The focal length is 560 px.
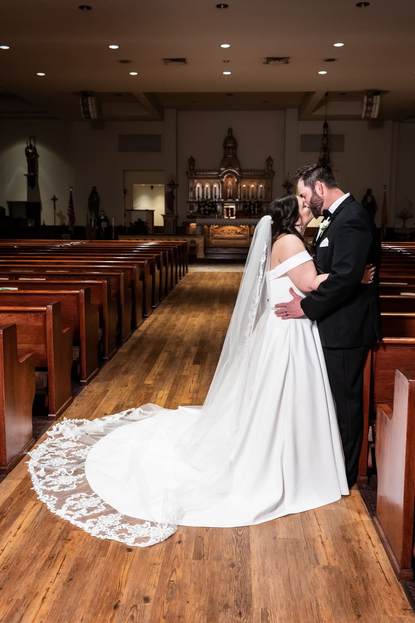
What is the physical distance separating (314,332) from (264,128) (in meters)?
16.8

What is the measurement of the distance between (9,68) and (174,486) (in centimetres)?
1103

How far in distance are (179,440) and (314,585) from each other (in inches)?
44.6

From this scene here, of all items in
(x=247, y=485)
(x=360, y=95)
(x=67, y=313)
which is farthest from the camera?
(x=360, y=95)

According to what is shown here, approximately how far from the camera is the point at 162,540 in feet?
7.55

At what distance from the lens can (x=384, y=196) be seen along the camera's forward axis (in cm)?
1800

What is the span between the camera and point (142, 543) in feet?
7.50

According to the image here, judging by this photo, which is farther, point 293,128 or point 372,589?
point 293,128

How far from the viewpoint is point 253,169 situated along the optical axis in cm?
1839

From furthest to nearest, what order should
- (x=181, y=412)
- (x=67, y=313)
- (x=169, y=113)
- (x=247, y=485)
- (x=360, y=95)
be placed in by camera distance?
(x=169, y=113), (x=360, y=95), (x=67, y=313), (x=181, y=412), (x=247, y=485)

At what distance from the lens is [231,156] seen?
1825cm

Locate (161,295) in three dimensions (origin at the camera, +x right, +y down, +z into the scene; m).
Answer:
(-0.70, -0.24, 8.59)

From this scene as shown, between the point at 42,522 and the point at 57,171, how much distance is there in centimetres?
1818

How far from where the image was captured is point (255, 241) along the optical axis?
9.15 feet

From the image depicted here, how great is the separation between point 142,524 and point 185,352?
3031 millimetres

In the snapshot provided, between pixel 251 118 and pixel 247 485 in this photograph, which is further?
pixel 251 118

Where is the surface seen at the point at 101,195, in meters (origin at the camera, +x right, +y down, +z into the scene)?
(-3.53, -3.85, 18.75)

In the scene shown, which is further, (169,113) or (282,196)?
(169,113)

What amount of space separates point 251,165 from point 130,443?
1643 cm

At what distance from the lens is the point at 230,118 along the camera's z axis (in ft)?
60.6

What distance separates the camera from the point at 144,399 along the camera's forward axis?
4.08m

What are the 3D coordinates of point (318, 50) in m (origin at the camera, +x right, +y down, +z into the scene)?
(1.96, -4.59, 9.93)

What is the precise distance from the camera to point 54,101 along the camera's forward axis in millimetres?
14922
